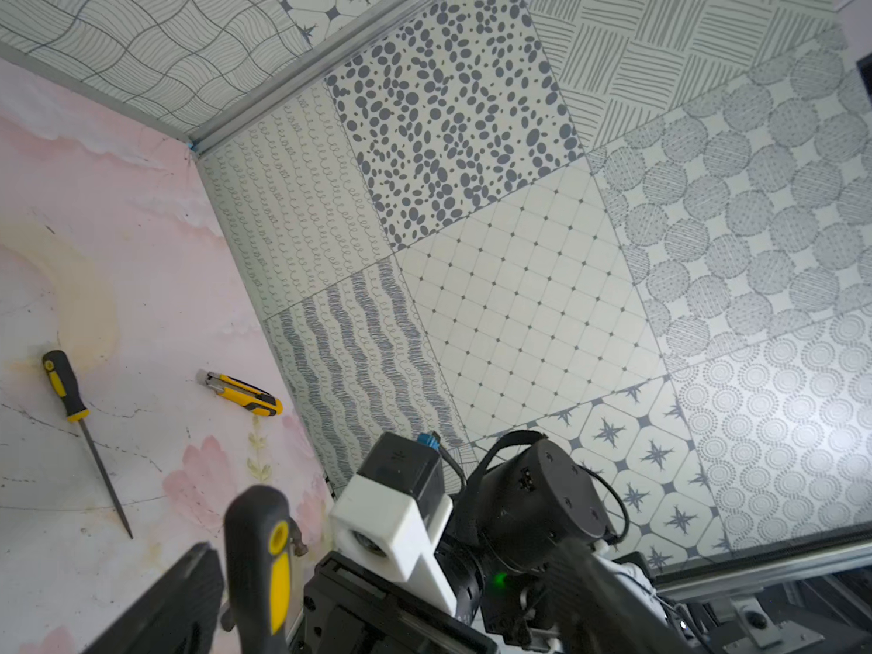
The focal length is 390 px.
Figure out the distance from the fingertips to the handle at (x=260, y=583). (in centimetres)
I estimate 3.5 centimetres.

